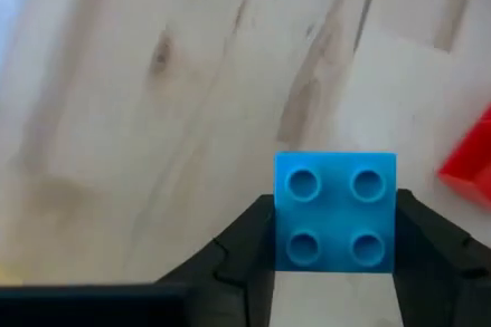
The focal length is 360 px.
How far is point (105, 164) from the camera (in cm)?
16.5
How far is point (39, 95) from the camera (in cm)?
16.4
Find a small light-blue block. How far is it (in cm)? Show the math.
Position in the image: (333, 186)
Edge pixels: (275, 212), (394, 212)
Size in the image = 394 - 275 = 119 px
True size ≈ 3.0 cm
Depth = focal length · true size / size in the image = 360 · 3.0 / 119 = 9.1 cm
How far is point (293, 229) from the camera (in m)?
0.09
